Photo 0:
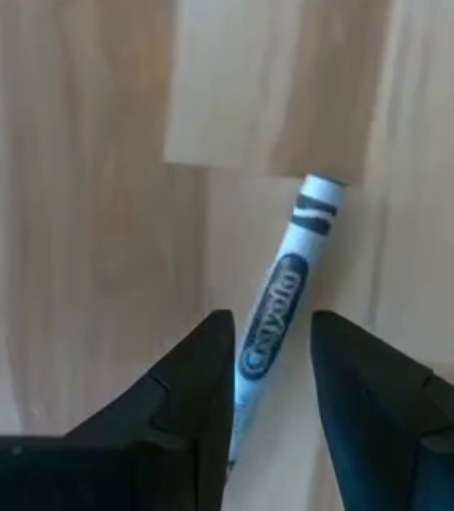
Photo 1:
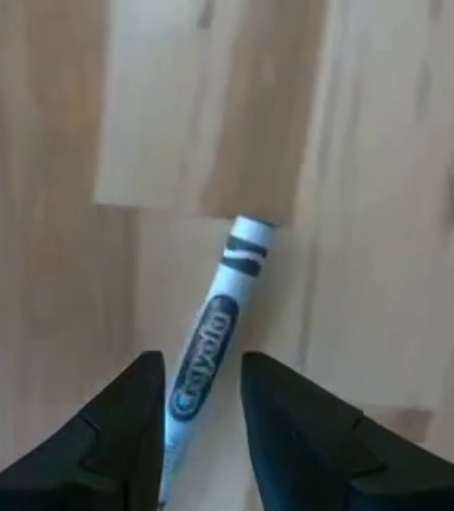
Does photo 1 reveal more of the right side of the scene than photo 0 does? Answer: Yes
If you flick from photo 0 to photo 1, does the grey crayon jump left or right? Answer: Left
